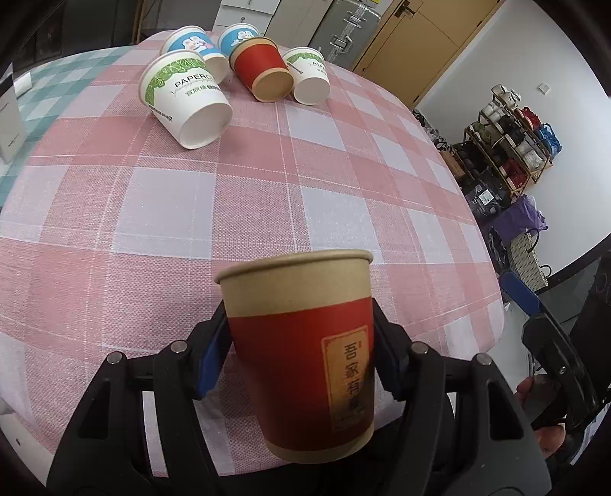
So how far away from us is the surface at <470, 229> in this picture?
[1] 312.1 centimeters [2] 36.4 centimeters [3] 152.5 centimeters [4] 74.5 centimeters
2
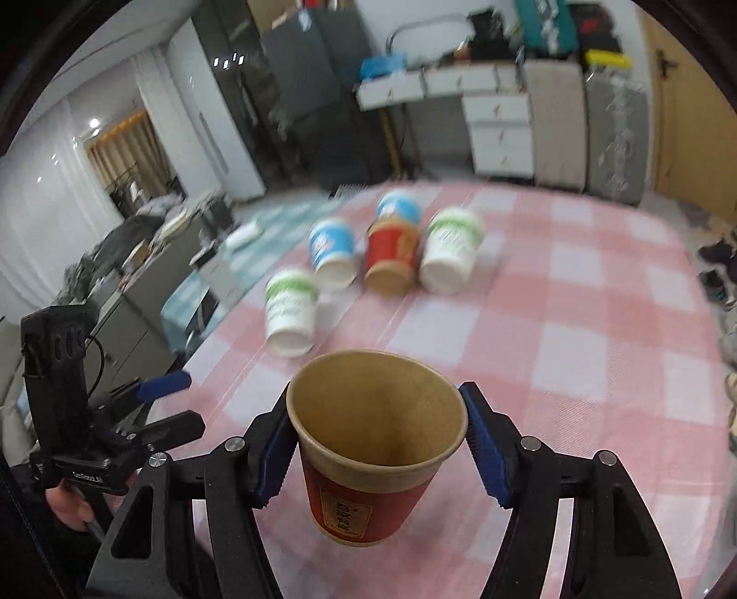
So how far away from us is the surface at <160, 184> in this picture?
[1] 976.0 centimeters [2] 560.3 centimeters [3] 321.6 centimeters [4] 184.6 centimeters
3
